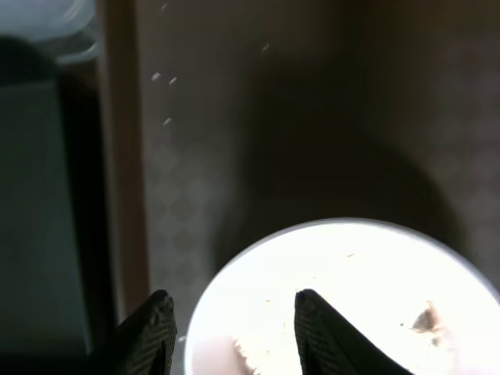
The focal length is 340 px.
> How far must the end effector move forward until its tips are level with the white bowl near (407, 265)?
Around 1.9 inches
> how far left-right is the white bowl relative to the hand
3.1 inches right
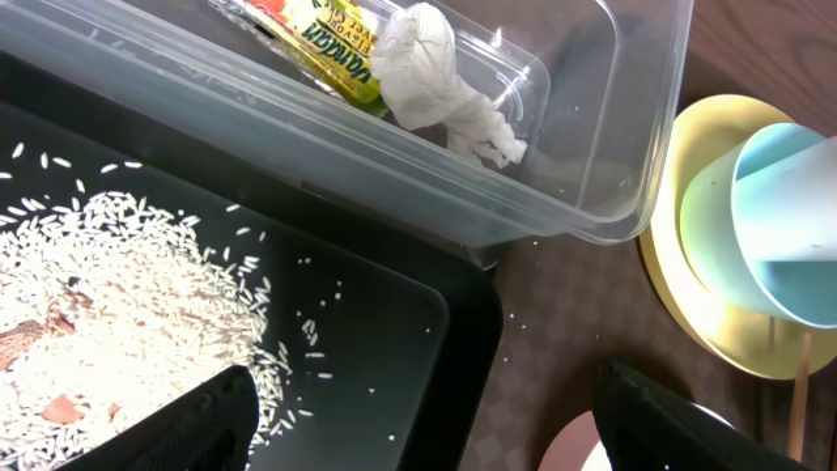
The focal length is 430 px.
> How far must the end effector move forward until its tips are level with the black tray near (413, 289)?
Around 4.4 inches
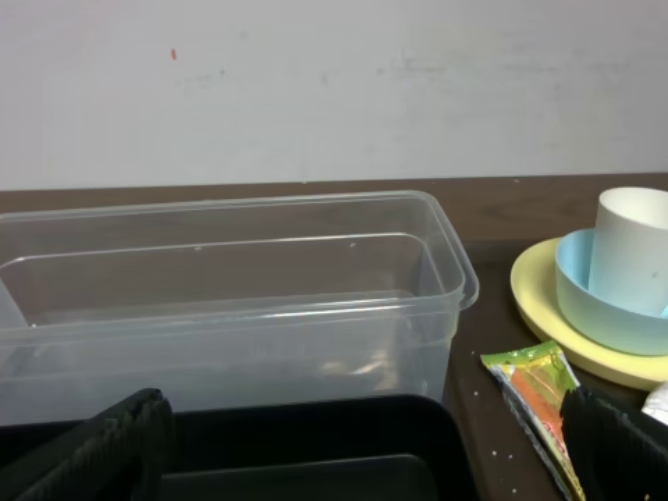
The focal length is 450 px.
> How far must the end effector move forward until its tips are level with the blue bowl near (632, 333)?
Around 7.1 inches
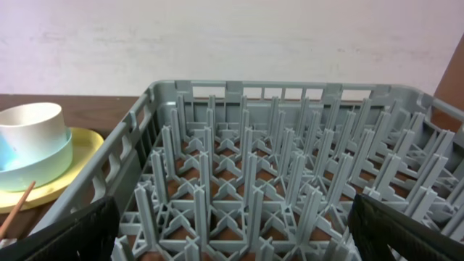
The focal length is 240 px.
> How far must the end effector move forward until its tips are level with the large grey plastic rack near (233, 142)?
Around 11.7 inches
